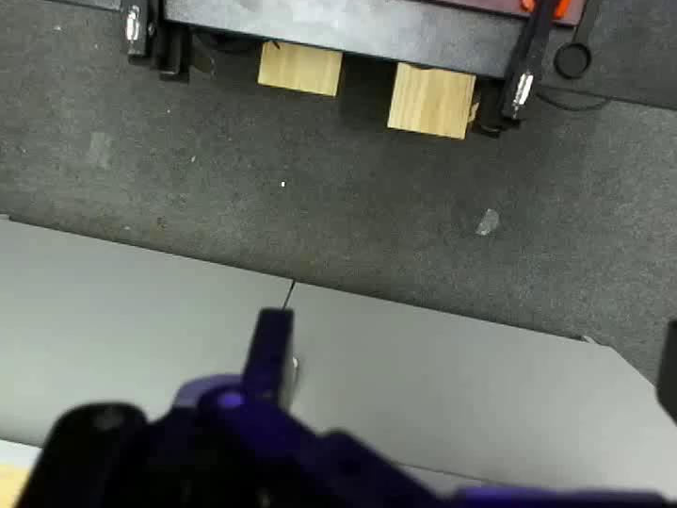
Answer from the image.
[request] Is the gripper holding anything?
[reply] No, nothing that can be seen.
[request] Depth to the spot at (x=330, y=12), please.
[reply] ~1.5ft.
[request] Would the surface at (x=189, y=219) be more than 2ft from the camera in this shot? Write 1 for yes and 0 for no.
[reply] 1
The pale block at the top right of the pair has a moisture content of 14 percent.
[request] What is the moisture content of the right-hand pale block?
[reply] 14 percent
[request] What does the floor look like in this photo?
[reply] The floor is dark grey with a few small light specks and scuffed patches.
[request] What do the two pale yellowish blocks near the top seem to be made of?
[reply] They seem to be made of wood, as a grain pattern shows on them.
